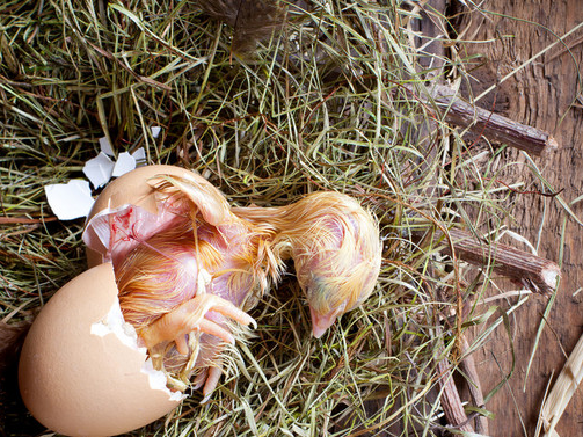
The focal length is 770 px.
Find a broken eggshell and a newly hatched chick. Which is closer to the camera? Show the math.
Broken eggshell: pixel (90, 363), depth ≈ 20.2 cm
Newly hatched chick: pixel (228, 267), depth ≈ 22.2 cm
Comparison: 20.2 < 22.2
Closer to the camera: broken eggshell
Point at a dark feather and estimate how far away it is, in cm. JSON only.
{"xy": [2, 342], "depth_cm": 22.3}
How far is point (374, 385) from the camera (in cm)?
25.0
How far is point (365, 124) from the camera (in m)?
0.251
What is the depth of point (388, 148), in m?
0.243
